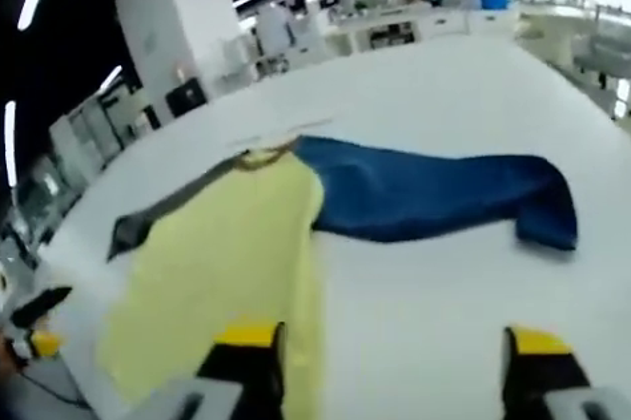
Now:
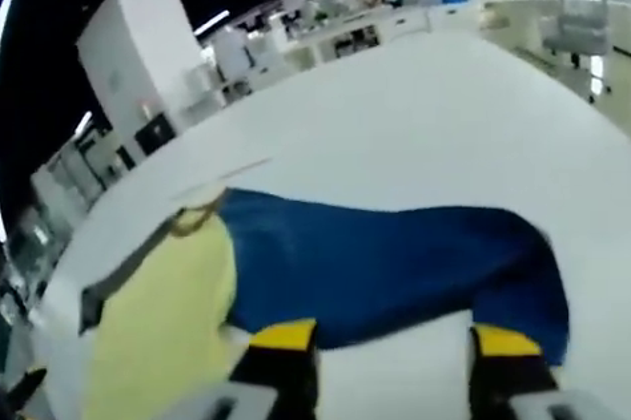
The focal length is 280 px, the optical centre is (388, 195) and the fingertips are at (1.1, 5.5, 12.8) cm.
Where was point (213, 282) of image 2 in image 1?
[297, 201]
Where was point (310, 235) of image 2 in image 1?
[389, 169]
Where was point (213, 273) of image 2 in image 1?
[295, 194]
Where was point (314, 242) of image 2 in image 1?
[393, 173]
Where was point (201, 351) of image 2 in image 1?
[283, 258]
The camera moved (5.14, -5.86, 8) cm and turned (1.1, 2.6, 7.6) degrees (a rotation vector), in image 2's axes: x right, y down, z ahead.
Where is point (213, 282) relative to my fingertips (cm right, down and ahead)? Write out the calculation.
In image 1: (297, 201)
Lens distortion: too large to triangulate
Estimated depth ≈ 21.7 cm
Right of the camera ≈ -16.5 cm
Down from the camera ≈ 8.2 cm
From the fingertips = (right, down, depth) - fingertips = (-16.5, 8.2, 21.7) - (1.1, 5.5, 12.8) = (-17.6, 2.7, 8.9) cm
If I closed now, would that point be between the fingertips? no
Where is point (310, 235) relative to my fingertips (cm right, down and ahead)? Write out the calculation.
In image 1: (389, 169)
Lens distortion: small
Without the rotation = (389, 169) rotated by (-1.1, -2.6, -7.6) degrees = (373, 175)
Shift in x = 373 - 310 = 63 px
Pixels from centre = 373 - 388 = -15 px
Depth = (focal length × move right - pixels from centre × move ahead) / shift = (280 × 5.14 - (-15) × 8) / 63 = (1439.2 - (-120)) / 63 = 1559.2 / 63 = 24.7 cm
Right of the camera ≈ -7.1 cm
Down from the camera ≈ 3.7 cm
From the fingertips = (right, down, depth) - fingertips = (-7.1, 3.7, 24.7) - (1.1, 5.5, 12.8) = (-8.2, -1.8, 11.9) cm
If I closed now, would that point be between the fingertips? no
